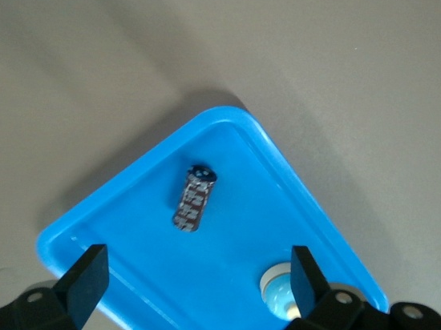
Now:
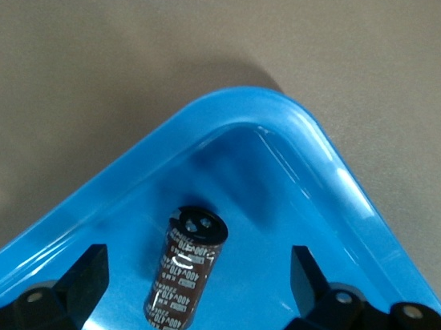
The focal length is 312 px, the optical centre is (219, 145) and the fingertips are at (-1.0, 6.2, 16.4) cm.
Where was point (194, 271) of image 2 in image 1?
[201, 195]
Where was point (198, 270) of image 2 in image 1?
[203, 195]
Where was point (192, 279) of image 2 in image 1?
[199, 200]
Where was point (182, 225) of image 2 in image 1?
[194, 173]
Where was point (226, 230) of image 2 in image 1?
[216, 176]
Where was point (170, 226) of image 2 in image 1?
[187, 173]
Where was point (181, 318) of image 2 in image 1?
[193, 222]
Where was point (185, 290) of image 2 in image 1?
[196, 206]
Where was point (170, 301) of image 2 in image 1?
[187, 213]
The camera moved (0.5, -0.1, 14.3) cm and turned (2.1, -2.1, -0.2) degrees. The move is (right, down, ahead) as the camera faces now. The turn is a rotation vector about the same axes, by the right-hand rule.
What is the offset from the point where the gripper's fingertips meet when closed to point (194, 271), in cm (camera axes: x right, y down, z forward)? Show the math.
In image 1: (201, 195)
Lens distortion: small
Without the rotation = (201, 195) rotated by (-2.1, 2.1, 0.2) degrees = (212, 207)
Shift in y = 207 − 271 = -64 px
Pixels from centre = 207 − 145 = 62 px
Depth = (focal length × move down − pixels from centre × move ahead) / shift = (312 × (-0.1) − 62 × 14.3) / (-64) = (-31.2 − 886.6) / (-64) = -917.8 / (-64) = 14.3 cm
Right of the camera = (x − centre x) × depth / focal length = (194 − 219) × 14.3 / 312 = -1.1 cm
Down from the camera = (y − centre y) × depth / focal length = (271 − 145) × 14.3 / 312 = 5.8 cm
Offset = (right, down, depth) − fingertips = (-1.1, 5.8, 14.3) − (-1.0, 6.2, 16.4) = (-0.1, -0.4, -2.1) cm
Between the fingers? yes
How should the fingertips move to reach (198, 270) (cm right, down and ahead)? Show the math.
In image 1: (203, 195)
Lens distortion: small
Without the rotation = (203, 195) rotated by (-2.1, 2.1, 0.2) degrees = (214, 207)
Shift in y = 207 − 270 = -63 px
Pixels from centre = 207 − 145 = 62 px
Depth = (focal length × move down − pixels from centre × move ahead) / shift = (312 × (-0.1) − 62 × 14.3) / (-63) = (-31.2 − 886.6) / (-63) = -917.8 / (-63) = 14.6 cm
Right of the camera = (x − centre x) × depth / focal length = (198 − 219) × 14.6 / 312 = -1.0 cm
Down from the camera = (y − centre y) × depth / focal length = (270 − 145) × 14.6 / 312 = 5.8 cm
Offset = (right, down, depth) − fingertips = (-1.0, 5.8, 14.6) − (-1.0, 6.2, 16.4) = (0.0, -0.4, -1.8) cm
Between the fingers? yes
